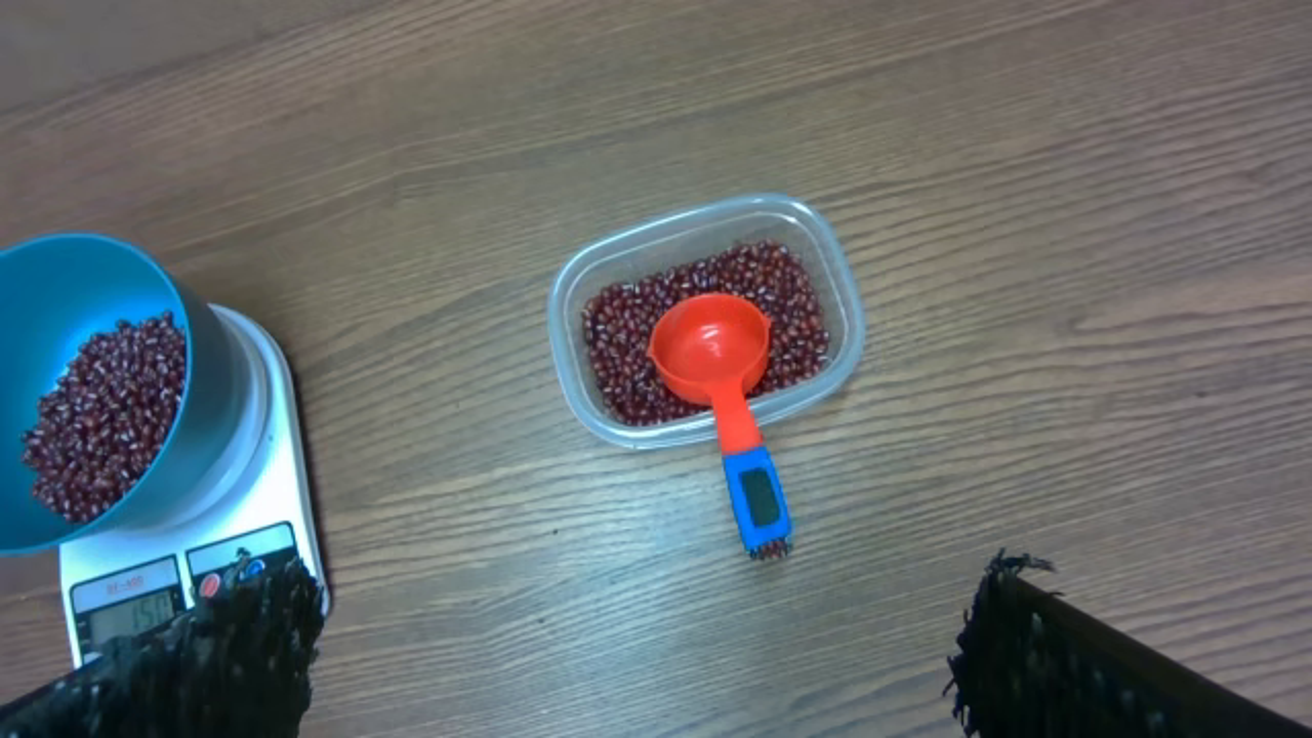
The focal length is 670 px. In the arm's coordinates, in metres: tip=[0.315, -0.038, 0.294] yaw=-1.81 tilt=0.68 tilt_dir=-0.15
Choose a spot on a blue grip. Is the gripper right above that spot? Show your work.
Blue grip: at (759, 501)
Where the gripper would land: (691, 551)
Gap right in the picture ≈ 0.032 m
Gap up in the picture ≈ 0.024 m
Picture right, in the arm's axes = (cos(yaw), sin(yaw)) = (cos(-1.81), sin(-1.81)) = (-0.237, -0.972)
Picture up, in the arm's axes = (-sin(yaw), cos(yaw)) = (0.972, -0.237)
Move = gap right * picture right + gap up * picture up = 0.032 * (-0.237, -0.972) + 0.024 * (0.972, -0.237) = (0.016, -0.037) m
Goal = tip + move = (0.315, -0.038) + (0.016, -0.037) = (0.331, -0.075) m
Distance to move = sqrt(0.016^2 + (-0.037)^2) = 0.040 m
Lined up (within 0.02 m)? 0.040 >= 0.02, so no
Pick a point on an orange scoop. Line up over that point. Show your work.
Orange scoop: at (708, 349)
Where the gripper would land: (691, 551)
Gap right in the picture ≈ 0.011 m
Gap up in the picture ≈ 0.113 m
Picture right, in the arm's axes = (cos(yaw), sin(yaw)) = (cos(-1.81), sin(-1.81)) = (-0.237, -0.972)
Picture up, in the arm's axes = (-sin(yaw), cos(yaw)) = (0.972, -0.237)
Move = gap right * picture right + gap up * picture up = 0.011 * (-0.237, -0.972) + 0.113 * (0.972, -0.237) = (0.107, -0.037) m
Goal = tip + move = (0.315, -0.038) + (0.107, -0.037) = (0.422, -0.075) m
Distance to move = sqrt(0.107^2 + (-0.037)^2) = 0.113 m
Lined up already (within 0.02 m)? 0.113 >= 0.02, so no
